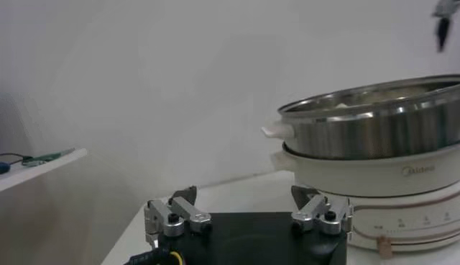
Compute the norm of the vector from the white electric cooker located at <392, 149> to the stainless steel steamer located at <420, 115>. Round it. The distance is about 0.05 meters.
